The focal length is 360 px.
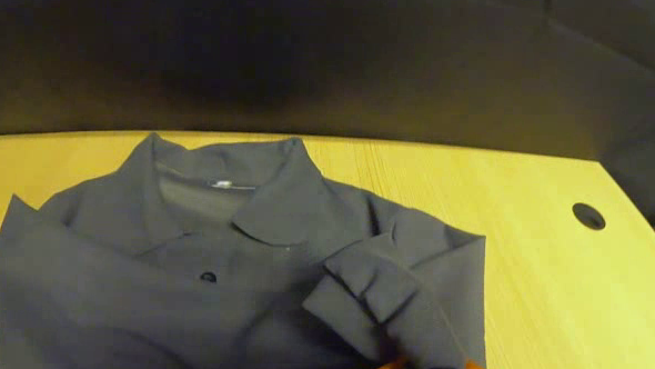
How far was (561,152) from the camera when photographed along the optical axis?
387 mm

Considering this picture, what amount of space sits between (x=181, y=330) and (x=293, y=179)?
0.158 metres

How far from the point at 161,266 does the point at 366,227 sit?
0.522 feet

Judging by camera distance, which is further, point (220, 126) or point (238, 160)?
point (220, 126)

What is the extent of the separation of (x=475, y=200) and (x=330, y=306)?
0.230 metres

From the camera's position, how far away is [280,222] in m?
0.265

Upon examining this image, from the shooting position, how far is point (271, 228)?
26.1cm

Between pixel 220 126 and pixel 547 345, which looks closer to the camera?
pixel 547 345

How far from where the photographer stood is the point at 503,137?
35.1cm

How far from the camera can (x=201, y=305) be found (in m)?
0.208

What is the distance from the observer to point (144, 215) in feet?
0.814

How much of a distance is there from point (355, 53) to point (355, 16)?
0.124ft

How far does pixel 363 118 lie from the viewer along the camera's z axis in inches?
13.06

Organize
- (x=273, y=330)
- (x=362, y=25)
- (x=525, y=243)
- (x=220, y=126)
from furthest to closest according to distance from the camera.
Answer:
(x=220, y=126) > (x=525, y=243) > (x=362, y=25) > (x=273, y=330)

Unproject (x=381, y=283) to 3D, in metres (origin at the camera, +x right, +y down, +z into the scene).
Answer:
(0.022, 0.049, 0.147)

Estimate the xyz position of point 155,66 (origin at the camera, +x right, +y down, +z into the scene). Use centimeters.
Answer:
(-16.0, -11.6, 27.5)

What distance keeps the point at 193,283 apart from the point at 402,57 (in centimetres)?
24.2

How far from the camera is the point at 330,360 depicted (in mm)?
179

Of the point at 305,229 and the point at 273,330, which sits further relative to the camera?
the point at 305,229

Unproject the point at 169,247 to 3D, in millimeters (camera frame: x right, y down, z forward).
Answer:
(-119, 48, 240)

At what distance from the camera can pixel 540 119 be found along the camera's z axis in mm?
314

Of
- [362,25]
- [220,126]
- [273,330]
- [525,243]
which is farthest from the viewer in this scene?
[220,126]

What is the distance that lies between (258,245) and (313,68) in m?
0.159
